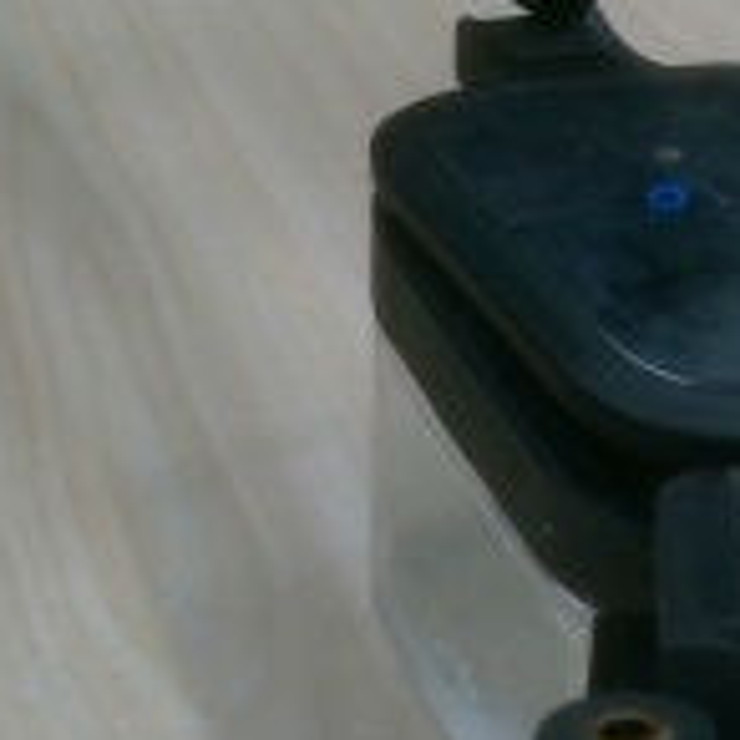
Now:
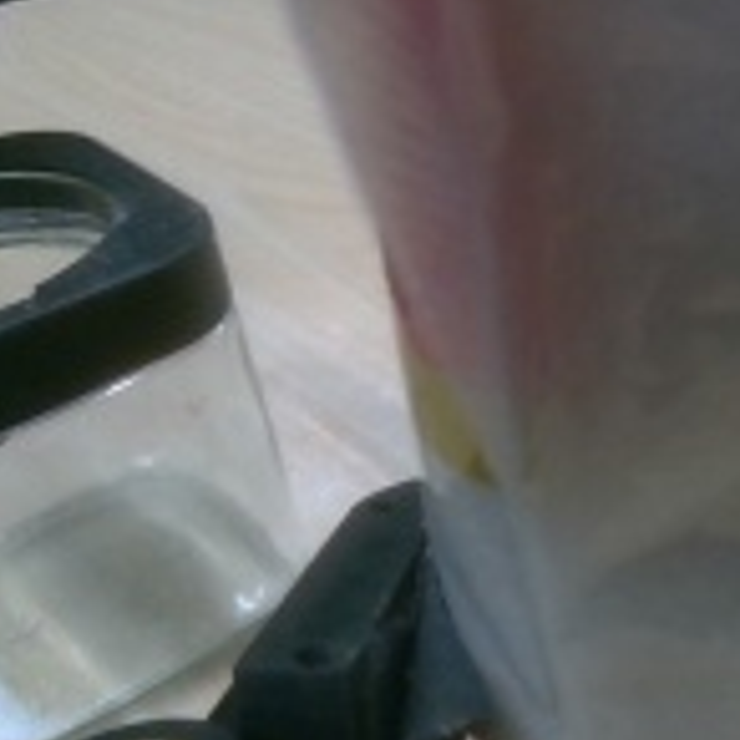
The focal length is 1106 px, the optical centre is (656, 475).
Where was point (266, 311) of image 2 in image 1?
out of view
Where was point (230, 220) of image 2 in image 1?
hidden
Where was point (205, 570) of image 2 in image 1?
out of view
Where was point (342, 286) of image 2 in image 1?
out of view
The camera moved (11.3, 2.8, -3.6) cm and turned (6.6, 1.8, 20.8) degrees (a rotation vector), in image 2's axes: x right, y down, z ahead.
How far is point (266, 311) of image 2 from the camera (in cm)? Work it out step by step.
Match in image 1: out of view, so can't triangulate
Estimated depth ~ 31.3 cm
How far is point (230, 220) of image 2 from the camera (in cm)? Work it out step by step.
Match in image 1: hidden, so can't triangulate
Estimated depth ~ 35.6 cm
